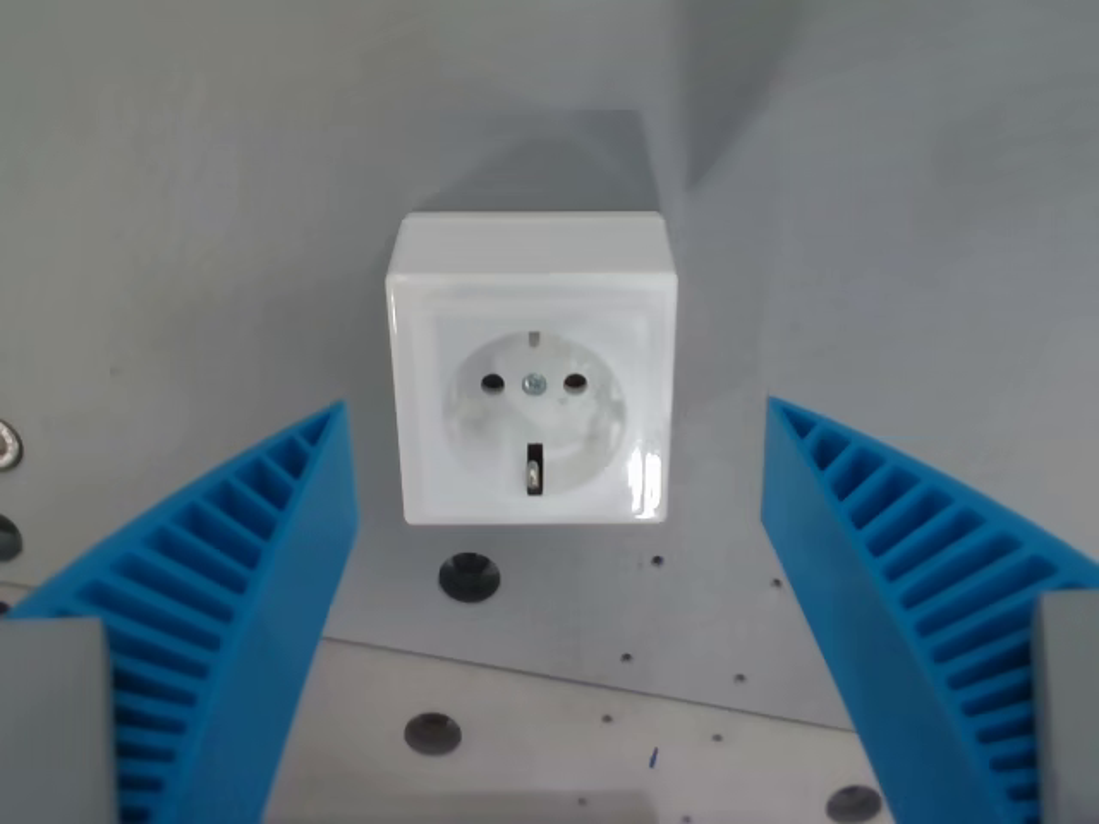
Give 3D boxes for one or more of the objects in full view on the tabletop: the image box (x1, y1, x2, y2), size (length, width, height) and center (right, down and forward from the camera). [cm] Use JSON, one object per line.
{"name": "white power socket", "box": [386, 213, 677, 524], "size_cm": [6.0, 6.0, 4.9], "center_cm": [-0.4, -1.3, 24.6]}

